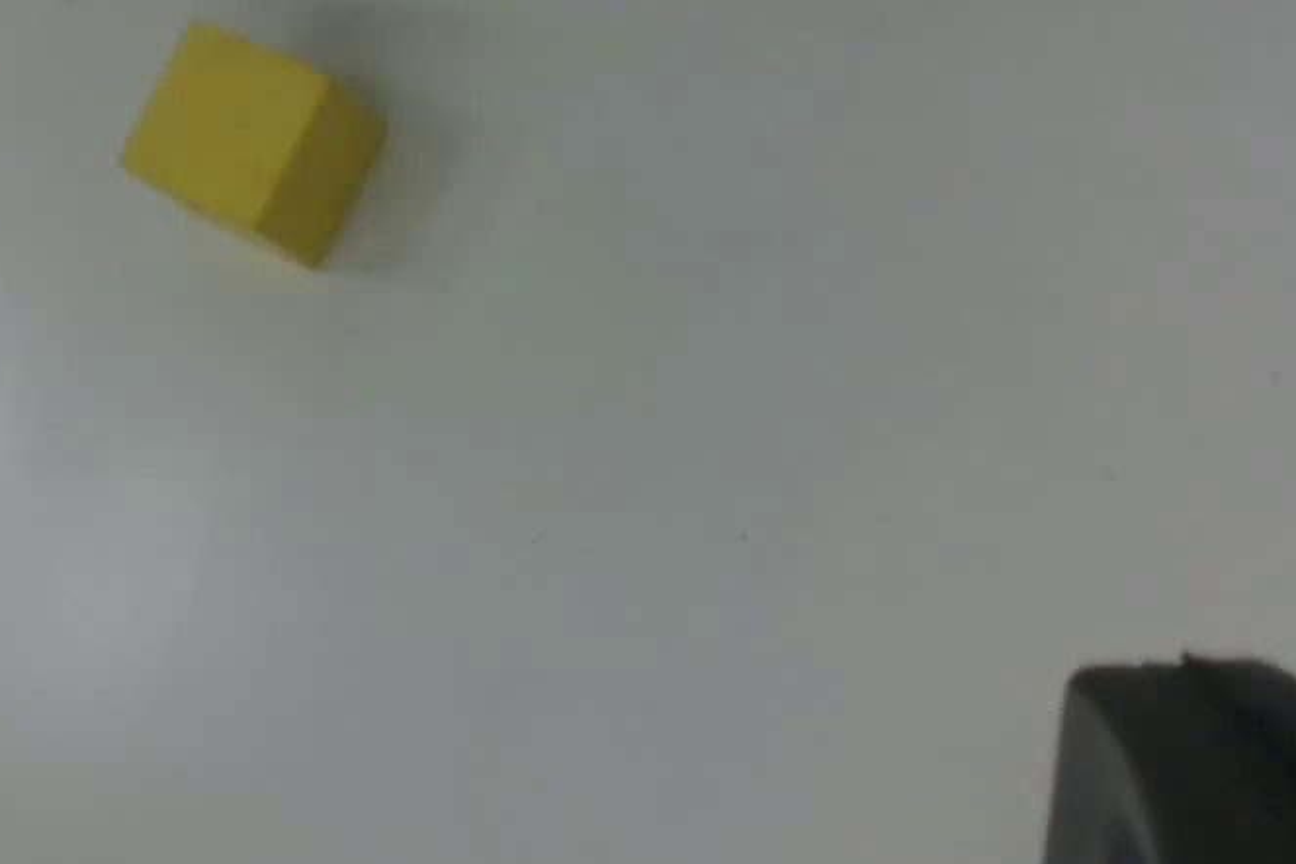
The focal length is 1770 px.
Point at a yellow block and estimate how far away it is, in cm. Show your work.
Pixel: (251, 141)
Edge pixels: (155, 90), (357, 190)
Span in the image = √((357 − 155)² + (190 − 90)²) = 225 px
Physical span ≈ 4.7 cm
Distance = focal length × physical span / span in the image = 1770 × 4.7 / 225 = 37.0 cm
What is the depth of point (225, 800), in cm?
36.9
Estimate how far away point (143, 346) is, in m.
0.40
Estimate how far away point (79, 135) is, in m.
0.41
